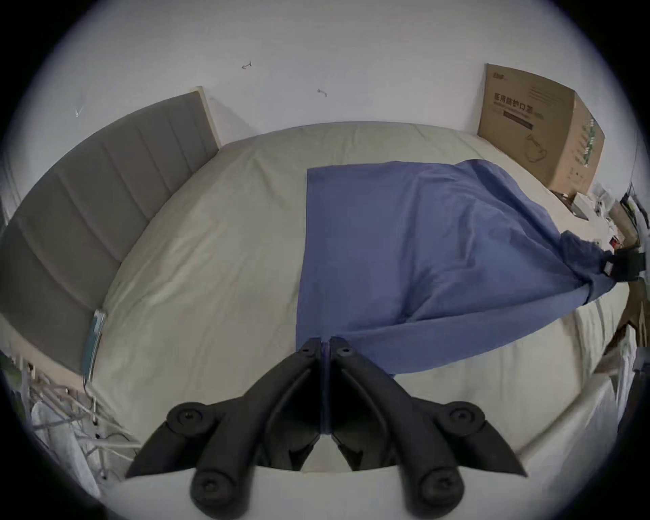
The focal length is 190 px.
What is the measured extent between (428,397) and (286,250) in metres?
0.240

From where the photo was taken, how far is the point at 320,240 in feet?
0.861

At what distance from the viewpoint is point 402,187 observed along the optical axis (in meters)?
0.310

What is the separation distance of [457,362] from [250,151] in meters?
0.802

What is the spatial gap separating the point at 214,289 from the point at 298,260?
4.79 inches

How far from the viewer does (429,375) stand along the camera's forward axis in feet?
0.471

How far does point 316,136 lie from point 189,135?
0.536 metres

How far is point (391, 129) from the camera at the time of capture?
64.1 cm

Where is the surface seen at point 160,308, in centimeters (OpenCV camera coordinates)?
(-24.9, 7.2, 21.5)

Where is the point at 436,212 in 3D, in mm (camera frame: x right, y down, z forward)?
(171, -75, 259)

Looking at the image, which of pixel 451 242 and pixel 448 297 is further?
pixel 451 242

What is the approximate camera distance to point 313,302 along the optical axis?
20.3 cm

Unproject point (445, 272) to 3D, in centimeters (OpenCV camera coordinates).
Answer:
(13.8, 1.3, 19.4)

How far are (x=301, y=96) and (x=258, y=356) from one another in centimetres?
101.2

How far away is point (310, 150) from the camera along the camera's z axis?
0.515m

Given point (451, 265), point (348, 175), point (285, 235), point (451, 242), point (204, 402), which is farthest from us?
point (348, 175)

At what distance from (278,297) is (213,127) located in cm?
103.8

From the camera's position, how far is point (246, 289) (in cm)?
22.5

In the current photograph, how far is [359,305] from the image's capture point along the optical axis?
190 mm

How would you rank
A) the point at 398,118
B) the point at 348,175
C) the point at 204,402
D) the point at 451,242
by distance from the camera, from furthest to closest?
1. the point at 398,118
2. the point at 348,175
3. the point at 451,242
4. the point at 204,402

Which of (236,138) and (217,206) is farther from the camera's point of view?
(236,138)

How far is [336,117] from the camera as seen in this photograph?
776 mm

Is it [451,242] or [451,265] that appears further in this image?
[451,242]
